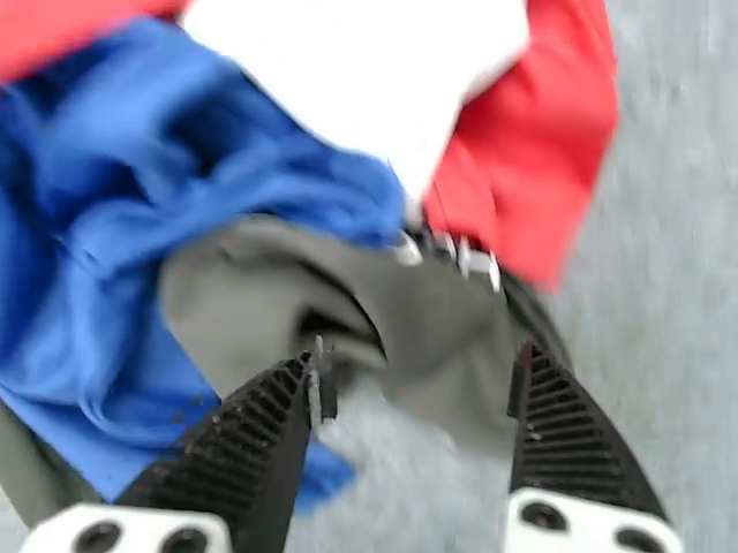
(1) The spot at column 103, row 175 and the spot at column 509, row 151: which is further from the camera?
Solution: The spot at column 509, row 151 is the more distant one.
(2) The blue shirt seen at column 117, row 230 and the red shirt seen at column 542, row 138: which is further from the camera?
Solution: The red shirt is the more distant one.
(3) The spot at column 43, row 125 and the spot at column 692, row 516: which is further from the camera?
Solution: The spot at column 692, row 516 is the more distant one.
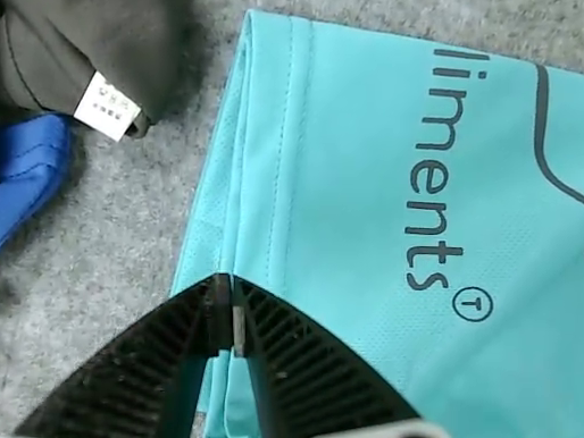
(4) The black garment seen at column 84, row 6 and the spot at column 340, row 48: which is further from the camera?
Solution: The spot at column 340, row 48 is the more distant one.
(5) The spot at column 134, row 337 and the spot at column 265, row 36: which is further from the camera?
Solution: The spot at column 265, row 36 is the more distant one.
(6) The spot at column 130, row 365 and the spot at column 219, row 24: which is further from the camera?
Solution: The spot at column 219, row 24 is the more distant one.
